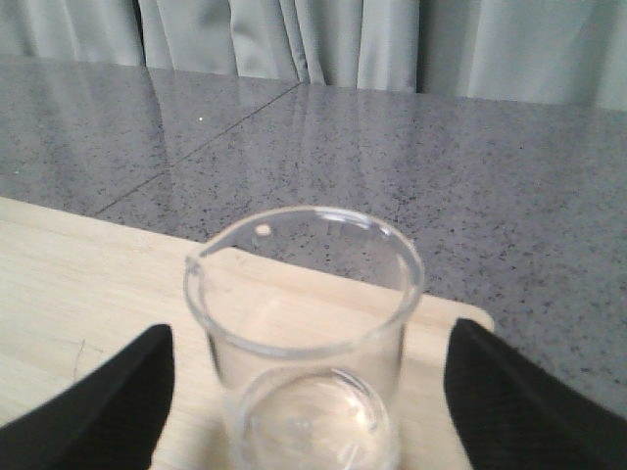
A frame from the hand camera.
(1) I want to know how far pixel column 265, row 19 is from pixel column 452, row 429. Measure in centimetres. Answer in JSON.
Solution: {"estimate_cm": 44.4}
(2) Compare pixel column 312, row 272 with pixel column 267, row 221: which one is closer to the camera? Answer in JSON.
Solution: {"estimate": "pixel column 267, row 221"}
(3) What distance is pixel column 495, row 338 from the camera at? Measure in centimetres. Answer in JSON.
Solution: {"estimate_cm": 10.4}
(4) hey which is further back, pixel column 606, row 144 or pixel column 189, row 194
Answer in JSON.
Solution: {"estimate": "pixel column 606, row 144"}
